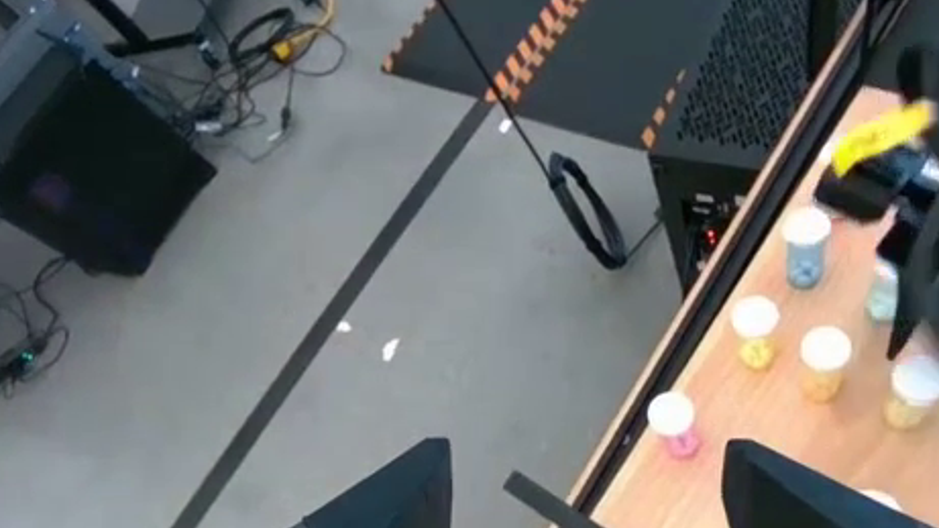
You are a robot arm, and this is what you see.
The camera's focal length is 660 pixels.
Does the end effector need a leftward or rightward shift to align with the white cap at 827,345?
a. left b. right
b
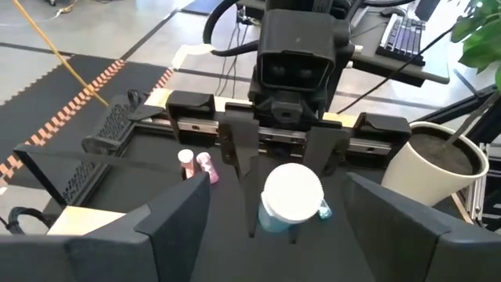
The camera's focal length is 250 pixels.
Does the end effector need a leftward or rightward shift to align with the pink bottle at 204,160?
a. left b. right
a
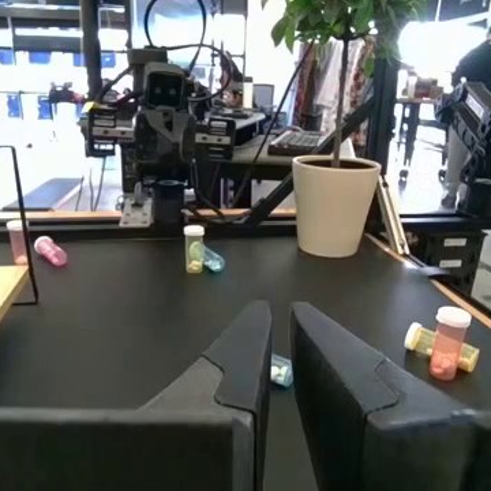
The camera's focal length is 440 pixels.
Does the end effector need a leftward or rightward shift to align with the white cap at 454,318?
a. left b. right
b
